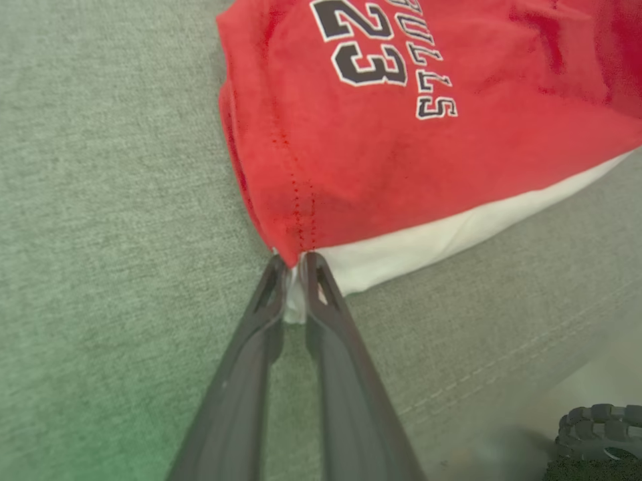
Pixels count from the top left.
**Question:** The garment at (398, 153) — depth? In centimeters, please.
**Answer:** ~12.0 cm

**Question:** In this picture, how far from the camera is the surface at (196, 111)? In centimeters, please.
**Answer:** ~11.1 cm

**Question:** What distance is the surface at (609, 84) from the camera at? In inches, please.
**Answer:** ~7.3 in

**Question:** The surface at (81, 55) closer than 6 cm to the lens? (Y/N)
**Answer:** N

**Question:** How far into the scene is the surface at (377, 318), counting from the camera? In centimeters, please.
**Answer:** ~10.9 cm

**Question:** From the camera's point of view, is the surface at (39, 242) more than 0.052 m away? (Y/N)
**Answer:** Y

